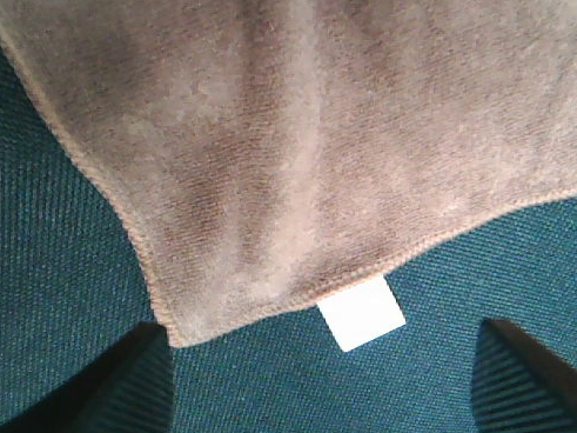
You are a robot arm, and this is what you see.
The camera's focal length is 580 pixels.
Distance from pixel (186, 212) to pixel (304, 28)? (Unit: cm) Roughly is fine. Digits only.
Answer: 6
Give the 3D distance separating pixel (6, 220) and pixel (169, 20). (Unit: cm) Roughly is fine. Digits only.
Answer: 8
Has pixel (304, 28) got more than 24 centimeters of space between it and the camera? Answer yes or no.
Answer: No
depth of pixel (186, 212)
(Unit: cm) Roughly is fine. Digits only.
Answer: 17
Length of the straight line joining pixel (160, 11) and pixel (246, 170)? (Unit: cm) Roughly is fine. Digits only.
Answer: 5
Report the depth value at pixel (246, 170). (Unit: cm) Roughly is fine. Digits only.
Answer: 17
